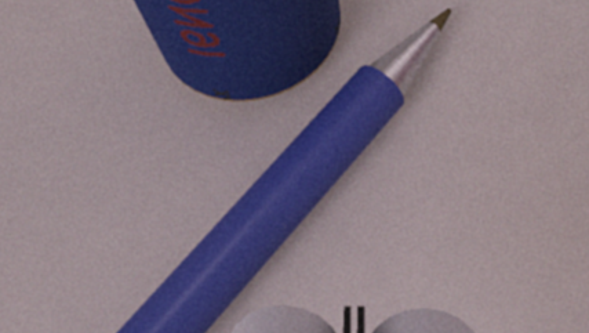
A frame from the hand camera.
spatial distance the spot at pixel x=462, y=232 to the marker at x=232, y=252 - 5.7 cm
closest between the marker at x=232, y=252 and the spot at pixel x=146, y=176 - The marker at x=232, y=252
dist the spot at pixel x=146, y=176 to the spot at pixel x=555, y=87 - 11.3 cm
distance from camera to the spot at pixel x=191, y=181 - 20.1 cm
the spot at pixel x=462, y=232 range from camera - 18.3 cm
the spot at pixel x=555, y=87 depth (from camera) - 19.7 cm
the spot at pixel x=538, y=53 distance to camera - 20.2 cm
